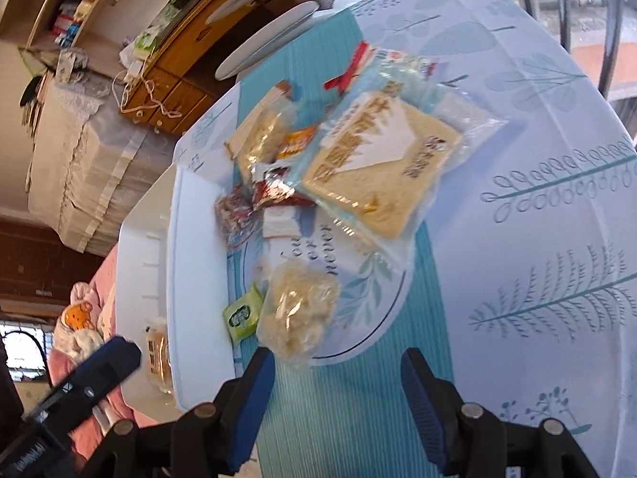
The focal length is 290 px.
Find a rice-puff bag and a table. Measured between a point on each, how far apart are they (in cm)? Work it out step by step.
Rice-puff bag: at (301, 312), depth ≈ 24.0 cm
Table: at (551, 217), depth ≈ 16.9 cm
Gap in the image plane ≈ 20.0 cm
Depth gap = 24.0 - 16.9 = 7.1 cm
Straight-line distance = sqrt(gap in the image plane^2 + depth gap^2) = sqrt(20.0^2 + 7.1^2) = 21.2 cm
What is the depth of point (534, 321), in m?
0.17
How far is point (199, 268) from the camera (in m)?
0.30
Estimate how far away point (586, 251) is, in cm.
15.3
